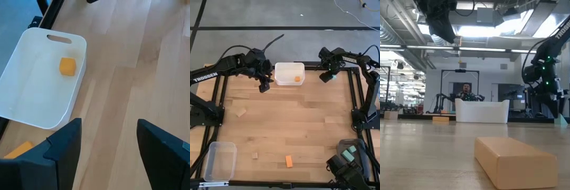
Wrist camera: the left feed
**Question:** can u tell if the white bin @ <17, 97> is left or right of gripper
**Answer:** left

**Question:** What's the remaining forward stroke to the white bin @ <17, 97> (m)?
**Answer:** ~0.269 m

